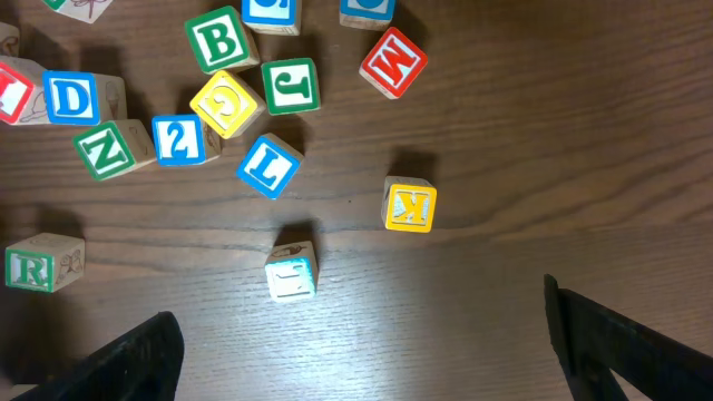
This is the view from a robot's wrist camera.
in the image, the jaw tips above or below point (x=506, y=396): above
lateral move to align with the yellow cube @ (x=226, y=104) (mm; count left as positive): 76
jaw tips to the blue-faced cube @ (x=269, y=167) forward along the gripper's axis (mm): 140
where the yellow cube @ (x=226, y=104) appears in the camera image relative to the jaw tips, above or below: above
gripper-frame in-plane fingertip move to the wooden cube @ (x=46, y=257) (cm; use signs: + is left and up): [20.2, -6.1]
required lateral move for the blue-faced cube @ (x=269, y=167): left
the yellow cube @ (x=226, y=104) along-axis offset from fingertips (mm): 146
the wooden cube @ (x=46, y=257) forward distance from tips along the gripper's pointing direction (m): 0.124
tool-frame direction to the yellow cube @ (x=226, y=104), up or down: up
